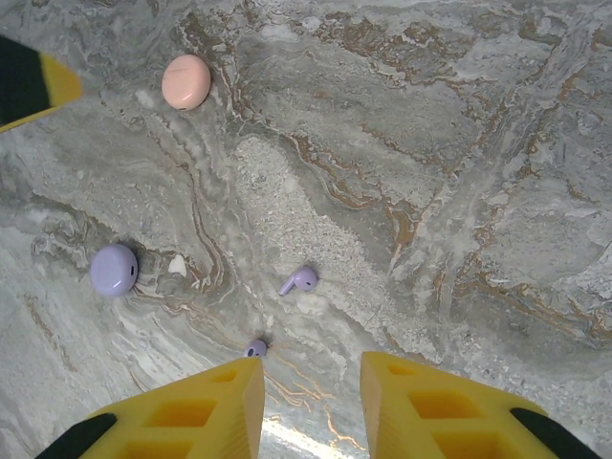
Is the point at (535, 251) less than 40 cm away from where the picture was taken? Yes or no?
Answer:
yes
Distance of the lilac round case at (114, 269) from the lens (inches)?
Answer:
13.2 in
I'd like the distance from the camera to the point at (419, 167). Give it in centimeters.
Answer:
25.2 cm
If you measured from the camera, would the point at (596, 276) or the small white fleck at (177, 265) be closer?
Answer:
the point at (596, 276)
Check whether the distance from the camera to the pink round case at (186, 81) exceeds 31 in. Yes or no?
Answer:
no
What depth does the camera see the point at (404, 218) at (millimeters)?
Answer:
252 mm
